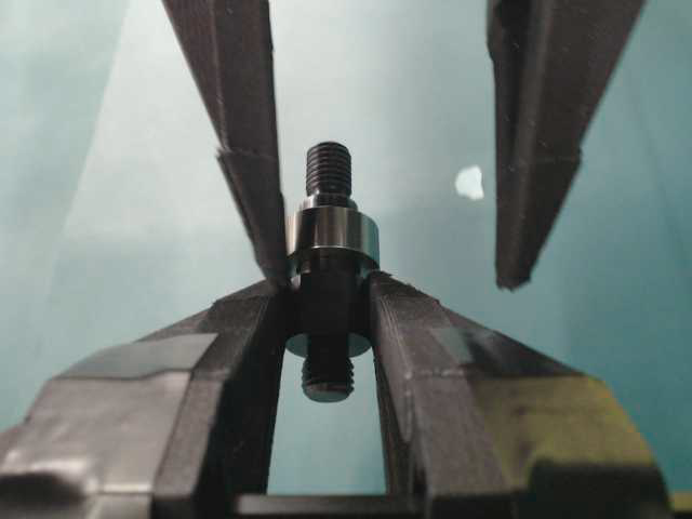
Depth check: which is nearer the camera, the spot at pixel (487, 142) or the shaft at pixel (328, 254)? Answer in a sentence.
The nearer one is the shaft at pixel (328, 254).
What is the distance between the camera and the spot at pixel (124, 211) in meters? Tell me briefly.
Around 0.296 m.
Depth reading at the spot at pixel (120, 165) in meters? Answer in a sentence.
I'd estimate 0.308 m.
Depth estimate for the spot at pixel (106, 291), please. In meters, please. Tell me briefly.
About 0.277 m from the camera.
